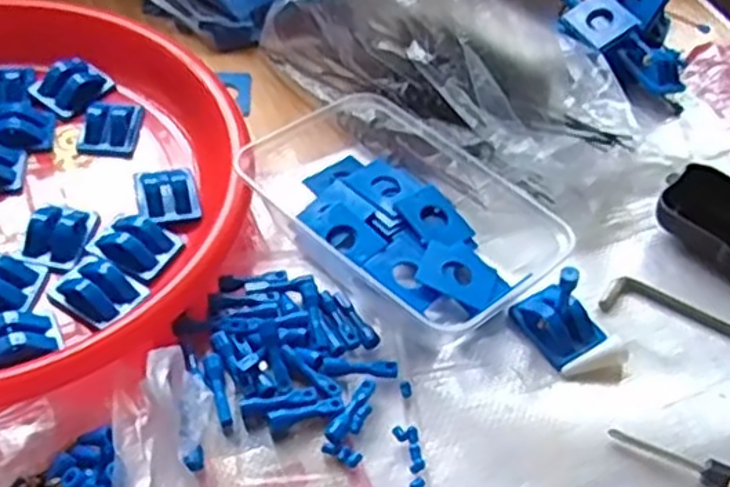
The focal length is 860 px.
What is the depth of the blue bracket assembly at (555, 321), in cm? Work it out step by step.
Edges: (535, 292), (592, 367)
Physical size ≈ 4.8 cm
Size in the image = √((592 − 535)² + (367 − 292)²) = 94 px
Distance from the camera = focal length × physical size / size in the image = 860 × 4.8 / 94 = 43.9 cm
